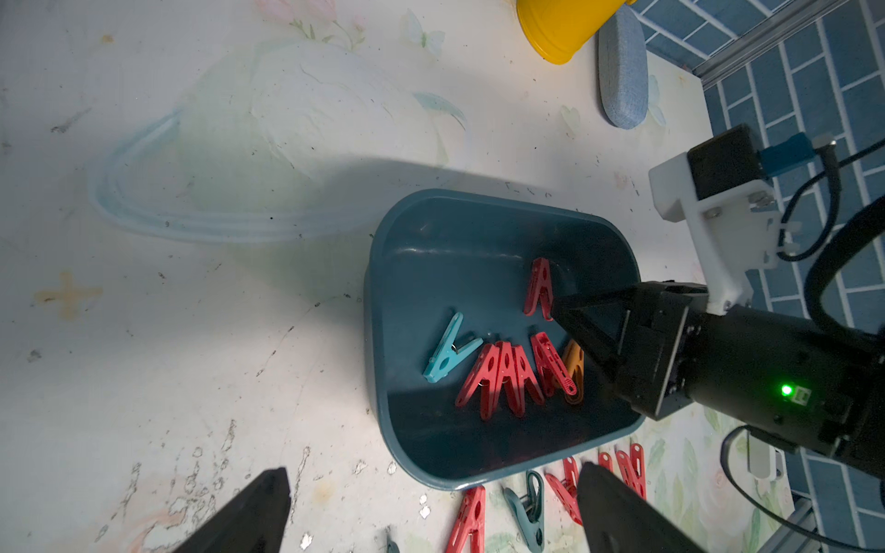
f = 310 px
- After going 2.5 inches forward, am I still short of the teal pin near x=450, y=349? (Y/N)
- Y
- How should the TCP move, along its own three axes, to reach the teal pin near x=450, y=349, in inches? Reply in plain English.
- You'd move 0.5 inches to the right, 2.2 inches down and 5.2 inches forward.
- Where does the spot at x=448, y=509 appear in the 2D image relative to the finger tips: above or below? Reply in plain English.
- The spot at x=448, y=509 appears below the finger tips in the 2D image.
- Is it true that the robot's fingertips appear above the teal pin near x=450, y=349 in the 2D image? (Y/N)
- N.
